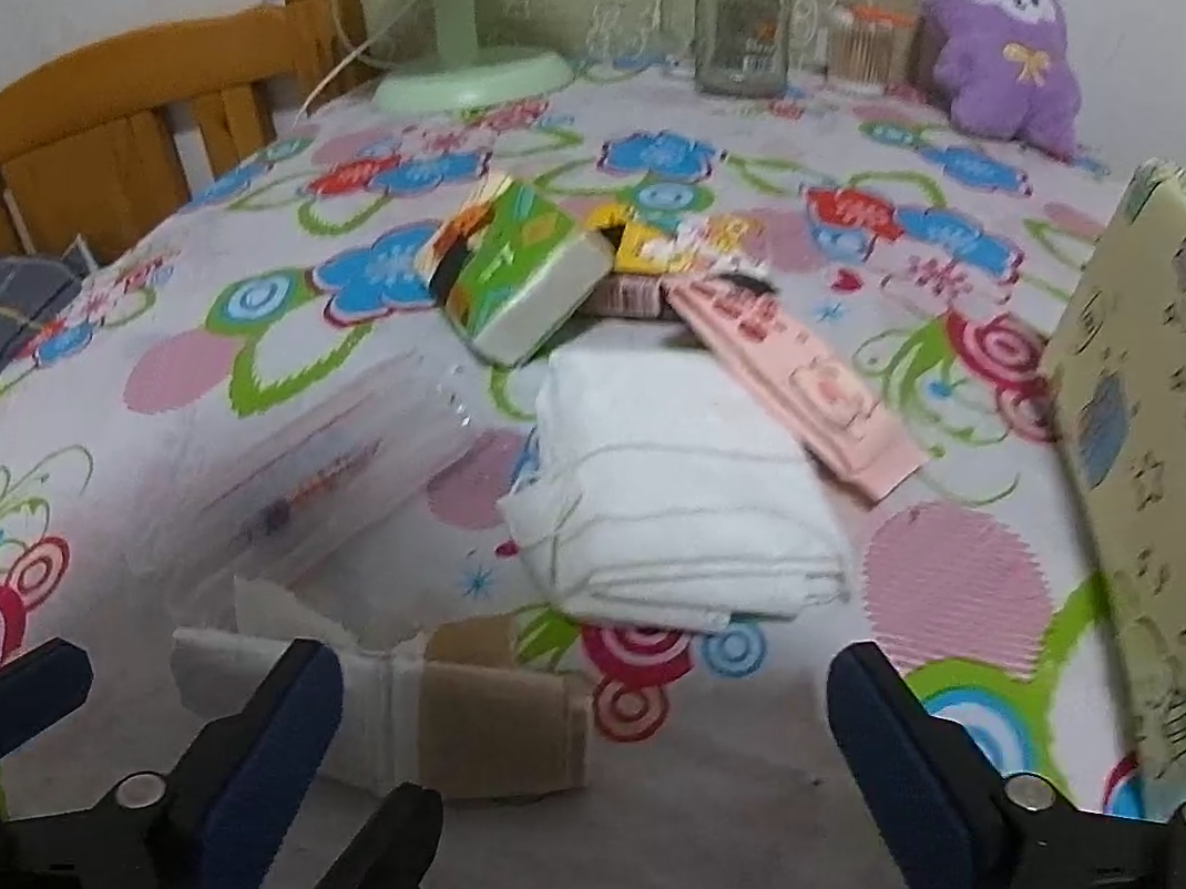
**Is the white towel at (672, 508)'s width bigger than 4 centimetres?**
Yes

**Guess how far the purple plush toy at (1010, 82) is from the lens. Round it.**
39 centimetres

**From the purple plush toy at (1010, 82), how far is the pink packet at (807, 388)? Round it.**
44 centimetres

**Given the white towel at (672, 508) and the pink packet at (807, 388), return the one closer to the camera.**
The white towel

